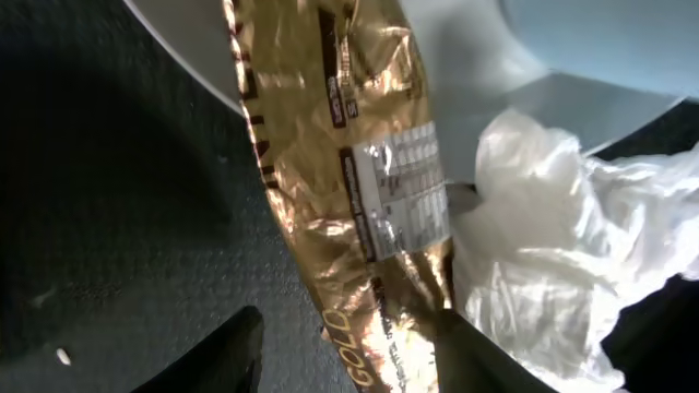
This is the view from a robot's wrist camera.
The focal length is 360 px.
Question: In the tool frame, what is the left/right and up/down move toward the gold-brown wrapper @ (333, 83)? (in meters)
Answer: Go 0.003 m left and 0.061 m up.

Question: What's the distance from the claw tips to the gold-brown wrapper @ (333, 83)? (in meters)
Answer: 0.062 m away.

